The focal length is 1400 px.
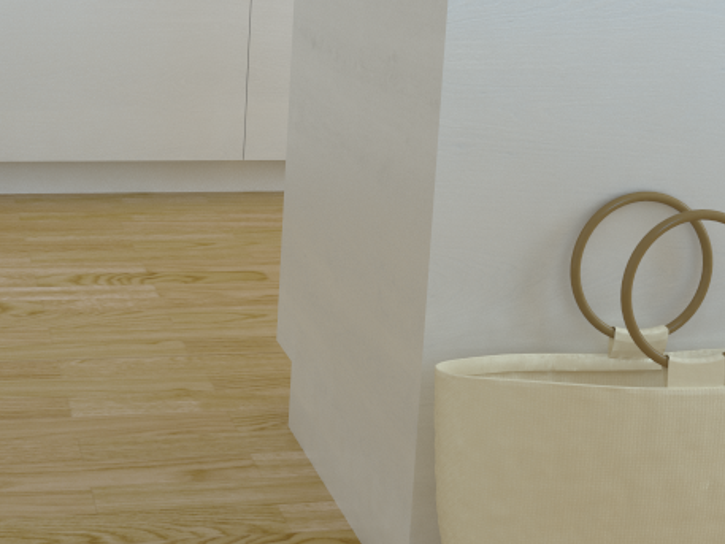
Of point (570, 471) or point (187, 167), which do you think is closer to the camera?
point (570, 471)

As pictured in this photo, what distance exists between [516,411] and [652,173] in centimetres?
32

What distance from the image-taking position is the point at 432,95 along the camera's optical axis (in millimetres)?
1504

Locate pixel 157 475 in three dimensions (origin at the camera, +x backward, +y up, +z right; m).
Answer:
(-1.92, -0.27, -0.28)

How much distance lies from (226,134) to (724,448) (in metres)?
1.95

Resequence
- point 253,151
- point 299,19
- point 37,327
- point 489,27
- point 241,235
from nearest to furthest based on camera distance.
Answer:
point 489,27, point 299,19, point 37,327, point 241,235, point 253,151

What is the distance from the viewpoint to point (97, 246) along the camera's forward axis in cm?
290

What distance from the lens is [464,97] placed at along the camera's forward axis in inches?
58.5

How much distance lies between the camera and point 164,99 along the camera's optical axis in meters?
3.22

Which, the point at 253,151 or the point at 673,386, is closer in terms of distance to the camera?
the point at 673,386

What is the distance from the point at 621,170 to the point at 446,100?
0.22 m

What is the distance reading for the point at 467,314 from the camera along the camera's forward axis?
1.56m

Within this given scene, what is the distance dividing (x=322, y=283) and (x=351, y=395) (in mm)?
179

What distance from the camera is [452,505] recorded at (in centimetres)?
150

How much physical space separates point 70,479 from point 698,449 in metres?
0.82

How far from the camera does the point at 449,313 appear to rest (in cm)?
156

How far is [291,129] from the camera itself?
6.72ft

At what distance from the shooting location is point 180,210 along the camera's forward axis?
3.23 m

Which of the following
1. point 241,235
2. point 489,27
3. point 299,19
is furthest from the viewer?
point 241,235

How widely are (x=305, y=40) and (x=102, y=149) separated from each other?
135 centimetres

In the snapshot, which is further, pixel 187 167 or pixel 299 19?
pixel 187 167

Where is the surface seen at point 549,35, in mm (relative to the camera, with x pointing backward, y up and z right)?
(-1496, 250, 197)

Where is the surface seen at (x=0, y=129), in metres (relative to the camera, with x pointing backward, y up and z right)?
(-3.12, 0.32, -0.82)
